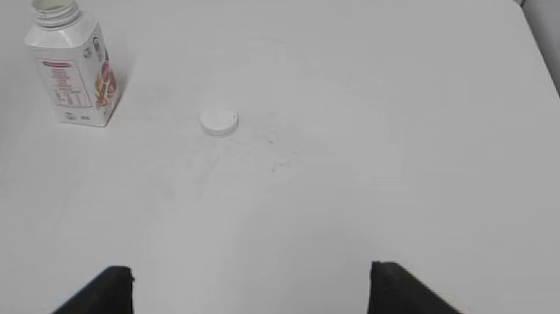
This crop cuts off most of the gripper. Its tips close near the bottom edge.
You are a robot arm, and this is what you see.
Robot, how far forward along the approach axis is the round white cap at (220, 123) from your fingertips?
0.383 metres along the approach axis.
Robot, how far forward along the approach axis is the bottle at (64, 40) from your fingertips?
0.339 metres along the approach axis.
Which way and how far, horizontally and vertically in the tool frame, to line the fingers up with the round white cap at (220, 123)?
The in-plane displacement from the gripper axis to the round white cap at (220, 123) amounts to 0.027 metres to the left and 0.056 metres down.
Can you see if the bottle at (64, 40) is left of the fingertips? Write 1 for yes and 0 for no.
1
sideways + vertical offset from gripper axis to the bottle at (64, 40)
The sideways and vertical offset from the gripper's axis to the bottle at (64, 40) is 0.157 metres to the left and 0.030 metres up.
